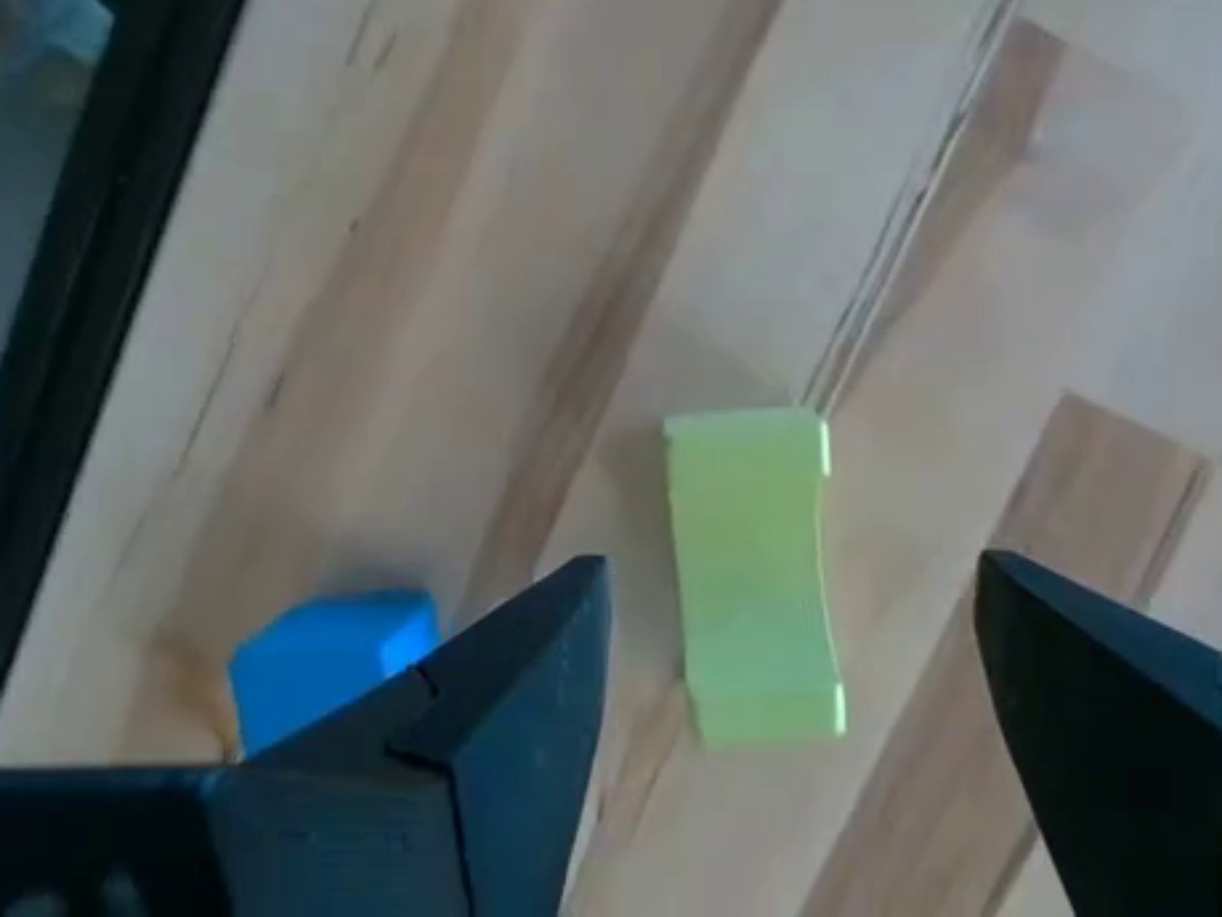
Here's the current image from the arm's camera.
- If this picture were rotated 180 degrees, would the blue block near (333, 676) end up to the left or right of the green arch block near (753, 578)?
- Right.
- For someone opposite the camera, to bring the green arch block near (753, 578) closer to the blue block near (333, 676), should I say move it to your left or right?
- Right.
